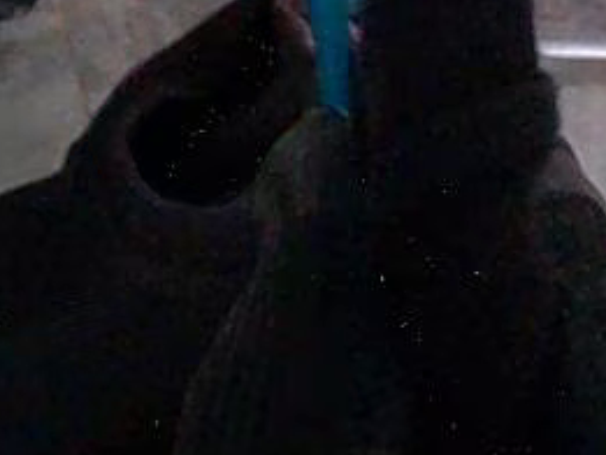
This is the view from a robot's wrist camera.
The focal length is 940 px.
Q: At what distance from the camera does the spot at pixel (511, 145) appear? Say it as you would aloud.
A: Six centimetres.
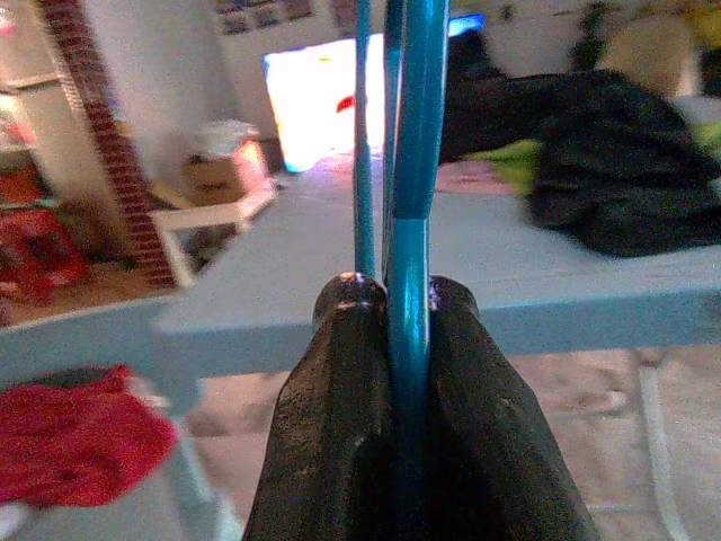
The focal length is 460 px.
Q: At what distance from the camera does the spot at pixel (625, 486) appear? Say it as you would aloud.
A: Ninety-three centimetres.
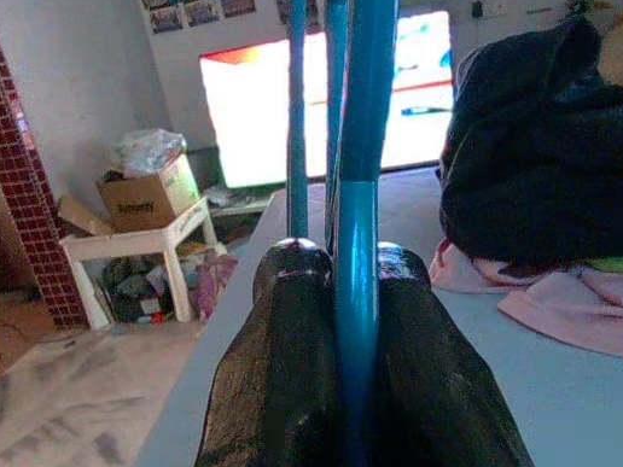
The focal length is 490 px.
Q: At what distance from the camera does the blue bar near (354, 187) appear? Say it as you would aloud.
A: Seven centimetres.
